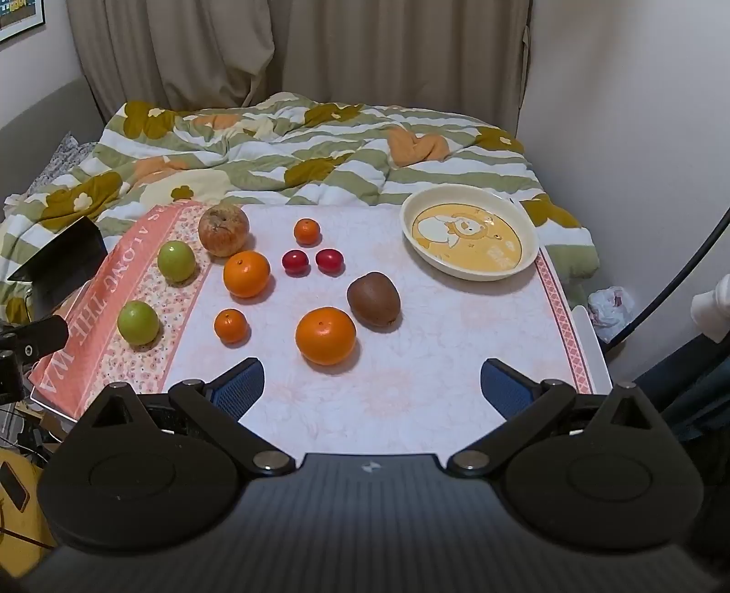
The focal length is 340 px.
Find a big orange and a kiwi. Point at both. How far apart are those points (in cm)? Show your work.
Big orange: at (325, 332), depth: about 31.7 cm
Kiwi: at (373, 299), depth: about 36.0 cm
Gap across the image: about 5.4 cm
Depth gap = 36.0 - 31.7 = 4.3 cm
Total distance = sqrt(gap across the image^2 + depth gap^2) = sqrt(5.4^2 + 4.3^2) = 6.9 cm
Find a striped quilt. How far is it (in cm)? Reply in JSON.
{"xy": [290, 149], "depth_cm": 104.5}
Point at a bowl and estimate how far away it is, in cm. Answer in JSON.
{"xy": [472, 233], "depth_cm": 48.4}
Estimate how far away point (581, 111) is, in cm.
86.3
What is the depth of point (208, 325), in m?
0.37
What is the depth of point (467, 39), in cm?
119.8
